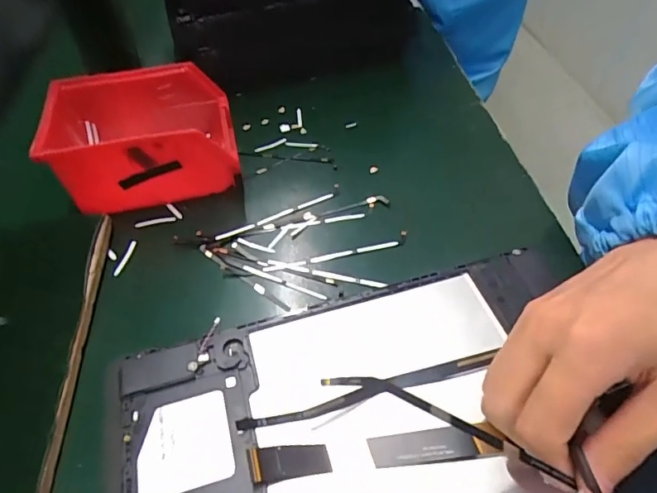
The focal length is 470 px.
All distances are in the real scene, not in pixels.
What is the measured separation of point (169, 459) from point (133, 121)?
0.331m

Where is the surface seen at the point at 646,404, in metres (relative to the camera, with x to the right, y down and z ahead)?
(0.121, 0.060, 0.178)

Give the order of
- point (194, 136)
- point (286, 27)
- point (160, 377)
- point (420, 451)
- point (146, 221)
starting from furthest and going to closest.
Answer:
point (286, 27), point (146, 221), point (194, 136), point (160, 377), point (420, 451)

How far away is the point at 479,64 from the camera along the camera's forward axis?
89.0 cm

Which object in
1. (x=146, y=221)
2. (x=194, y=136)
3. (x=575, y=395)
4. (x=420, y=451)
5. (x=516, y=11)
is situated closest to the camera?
(x=575, y=395)

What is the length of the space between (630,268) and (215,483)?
20.1 cm

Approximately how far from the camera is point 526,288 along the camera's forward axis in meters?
0.262

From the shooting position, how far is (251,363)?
0.789ft

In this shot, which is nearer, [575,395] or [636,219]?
[575,395]

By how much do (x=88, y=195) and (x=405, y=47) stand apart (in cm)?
35.9

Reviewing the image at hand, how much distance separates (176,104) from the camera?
1.405 ft

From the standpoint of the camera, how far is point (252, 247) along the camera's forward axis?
36.4 centimetres

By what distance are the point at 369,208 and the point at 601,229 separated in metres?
0.184

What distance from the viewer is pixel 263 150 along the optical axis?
1.458 feet

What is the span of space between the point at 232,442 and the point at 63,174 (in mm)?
252

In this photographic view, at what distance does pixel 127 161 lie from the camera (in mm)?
356

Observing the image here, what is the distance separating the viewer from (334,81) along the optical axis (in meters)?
0.526

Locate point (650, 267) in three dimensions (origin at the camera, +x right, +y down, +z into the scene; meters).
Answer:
(0.134, 0.009, 0.194)

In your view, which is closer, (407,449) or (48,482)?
(407,449)

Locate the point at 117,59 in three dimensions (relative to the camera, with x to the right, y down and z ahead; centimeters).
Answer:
(-24.1, -21.4, 53.4)

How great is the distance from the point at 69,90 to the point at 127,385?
29.3 cm

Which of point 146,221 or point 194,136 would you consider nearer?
point 194,136

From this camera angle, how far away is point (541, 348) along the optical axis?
0.623ft
